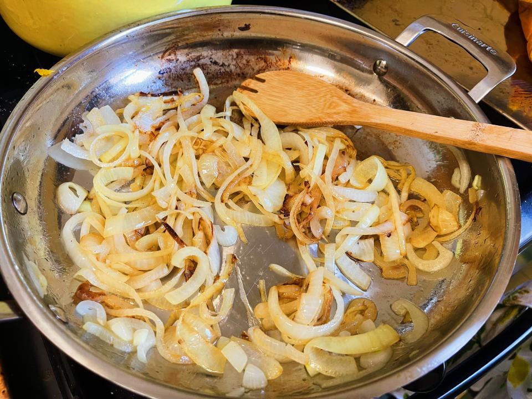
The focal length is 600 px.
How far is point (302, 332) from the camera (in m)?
0.329
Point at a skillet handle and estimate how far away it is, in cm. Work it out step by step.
Pixel: (469, 44)
Opposite edges: (416, 20), (509, 76)
Size in the image = sqrt((509 - 416)**2 + (76 - 20)**2) = 109 px
Real size ~ 6.9 cm
Depth = focal length * real size / size in the image = 600 * 6.9 / 109 = 38.0 cm
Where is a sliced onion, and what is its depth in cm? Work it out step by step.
Pixel: (357, 342)
Opposite edges: (305, 347), (399, 337)
Size in the image = sqrt((399 - 305)**2 + (347 - 337)**2) = 95 px
Real size ~ 5.2 cm
Depth = focal length * real size / size in the image = 600 * 5.2 / 95 = 32.8 cm
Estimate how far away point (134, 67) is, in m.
0.397
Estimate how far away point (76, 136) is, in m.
0.377
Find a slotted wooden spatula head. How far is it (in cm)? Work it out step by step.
Pixel: (299, 99)
Opposite edges: (240, 86), (366, 105)
Size in the image = sqrt((366 - 240)**2 + (105 - 86)**2) = 127 px
Real size ~ 8.4 cm
Depth = focal length * real size / size in the image = 600 * 8.4 / 127 = 39.7 cm
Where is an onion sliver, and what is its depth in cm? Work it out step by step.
Pixel: (415, 317)
Opposite edges: (402, 299), (420, 337)
Size in the image = sqrt((420 - 402)**2 + (337 - 299)**2) = 42 px
Real size ~ 2.4 cm
Depth = focal length * real size / size in the image = 600 * 2.4 / 42 = 34.3 cm
